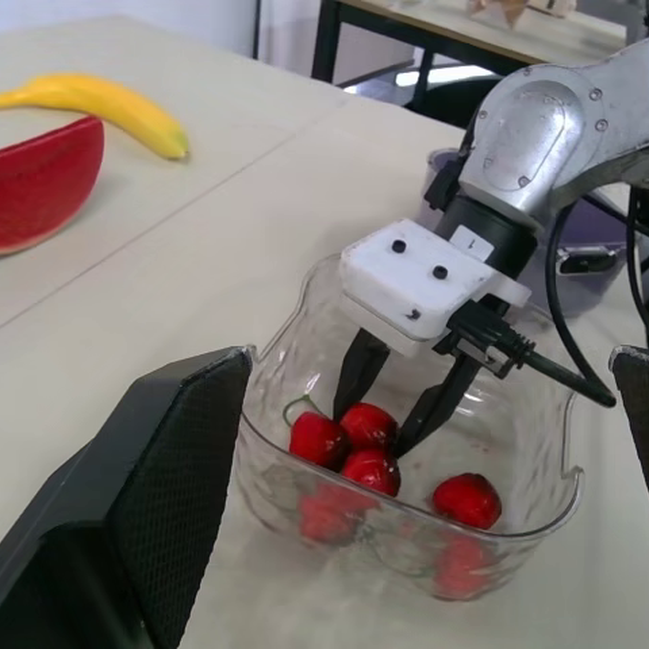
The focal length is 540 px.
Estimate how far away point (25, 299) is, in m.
0.322
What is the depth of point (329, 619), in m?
0.224
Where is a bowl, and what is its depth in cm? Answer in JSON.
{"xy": [507, 431], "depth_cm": 32.0}
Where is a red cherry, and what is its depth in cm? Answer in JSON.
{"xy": [465, 499], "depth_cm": 25.9}
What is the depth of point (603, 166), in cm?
21.9
